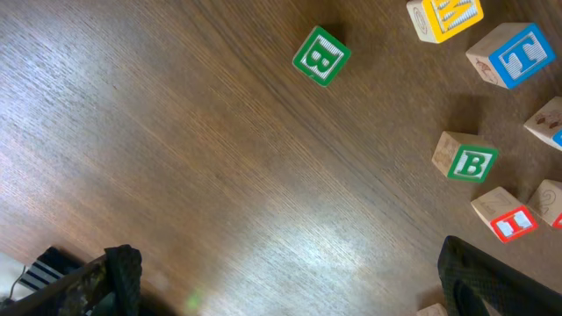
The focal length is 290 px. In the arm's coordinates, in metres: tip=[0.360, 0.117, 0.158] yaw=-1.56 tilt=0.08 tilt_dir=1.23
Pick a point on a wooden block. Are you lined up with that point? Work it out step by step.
Wooden block: at (512, 53)
Going straight down, the gripper lands at: (295, 118)
Error right in the image ≈ 0.141 m
Error up in the image ≈ 0.058 m
Image right, in the arm's axes = (cos(yaw), sin(yaw)) = (cos(-1.56), sin(-1.56)) = (0.011, -1.000)
Image up, in the arm's axes = (-sin(yaw), cos(yaw)) = (1.000, 0.011)
Move = error right · image right + error up · image up = 0.141 · (0.011, -1.000) + 0.058 · (1.000, 0.011) = (0.060, -0.140) m
New position = tip + move = (0.360, 0.117) + (0.060, -0.140) = (0.420, -0.023) m
Length of the move = √(0.060² + (-0.140)²) = 0.152 m
Lined up (within 0.02 m)? 0.152 ≥ 0.02, so no
